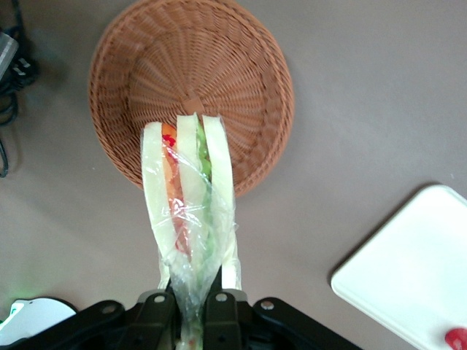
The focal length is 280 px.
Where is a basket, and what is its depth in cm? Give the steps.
Position in the image: (172, 57)
Endpoints: (89, 98), (292, 98)
Apparent size = 292 − 89 = 203 px
True size ≈ 28.9 cm
Depth = focal length × true size ÷ apparent size = 280 × 28.9 ÷ 203 = 39.9 cm
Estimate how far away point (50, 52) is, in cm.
44.2
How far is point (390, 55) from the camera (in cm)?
40.0
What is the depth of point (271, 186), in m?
0.482
